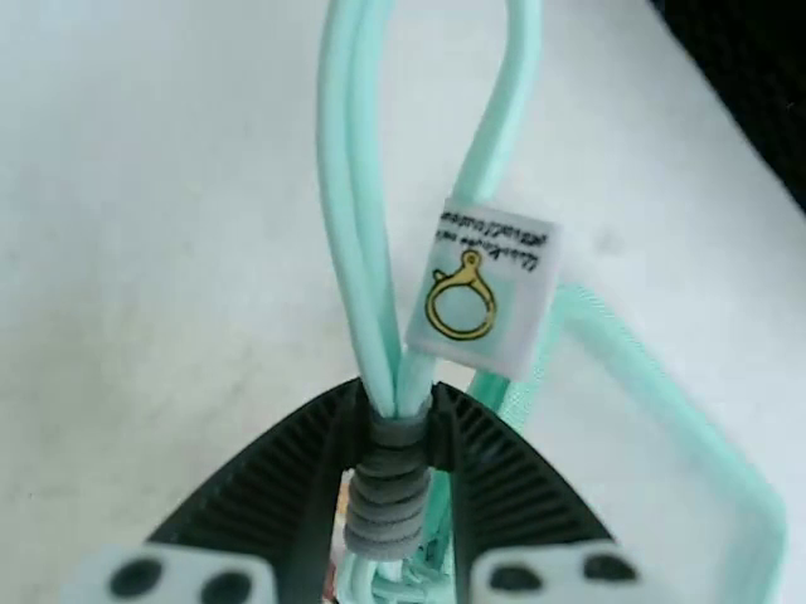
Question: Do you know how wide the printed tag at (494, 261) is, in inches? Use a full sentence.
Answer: A grasp on the printed tag at (494, 261) requires a jaw opening of about 1.0 in.

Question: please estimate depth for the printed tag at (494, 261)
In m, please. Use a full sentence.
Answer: The depth of the printed tag at (494, 261) is 0.108 m.

